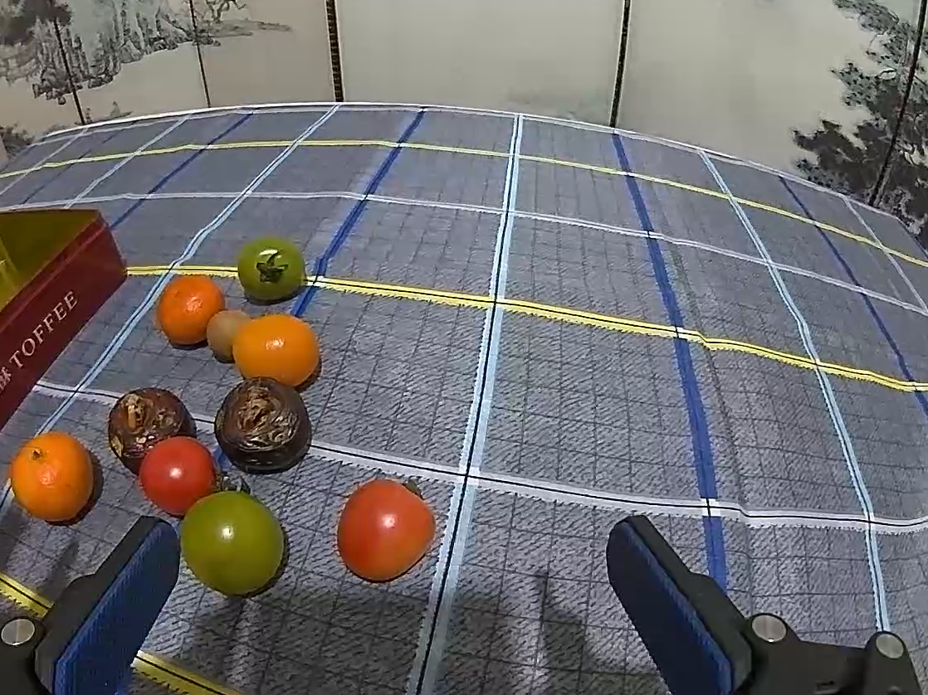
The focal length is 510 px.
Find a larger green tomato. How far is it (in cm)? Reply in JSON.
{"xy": [232, 541], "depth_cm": 15.0}
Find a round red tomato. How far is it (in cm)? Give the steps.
Location: (385, 528)
Edge pixels: (349, 496), (417, 564)
Span in the image = sqrt((417 - 349)**2 + (564 - 496)**2) = 96 px
Physical span ~ 3.2 cm
Distance = focal length * physical span / span in the image = 510 * 3.2 / 96 = 17.0 cm
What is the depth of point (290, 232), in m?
0.332
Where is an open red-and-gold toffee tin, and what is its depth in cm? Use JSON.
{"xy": [7, 348], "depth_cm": 22.1}
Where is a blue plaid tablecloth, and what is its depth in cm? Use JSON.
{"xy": [605, 390], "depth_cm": 22.6}
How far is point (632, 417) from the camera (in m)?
0.214
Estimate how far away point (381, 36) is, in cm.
74.5
